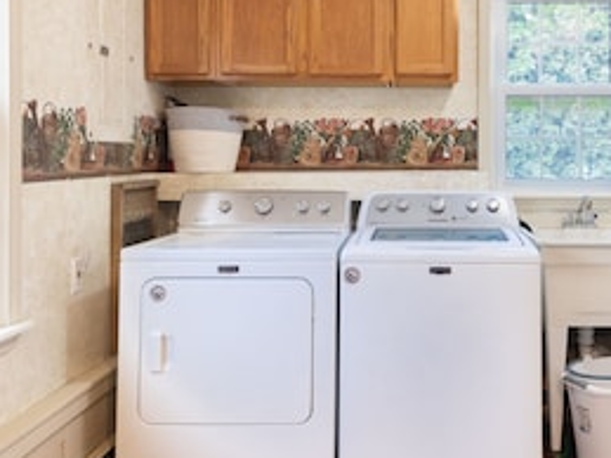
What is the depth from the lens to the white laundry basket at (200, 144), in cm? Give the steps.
Edges: (167, 136), (243, 136)
Physical size parallel to the image plane ≈ 33.4 cm
Size in the image = 243 - 167 = 76 px
Focal length ≈ 670 px
Depth = focal length · physical size / size in the image = 670 · 33.4 / 76 = 294.4 cm
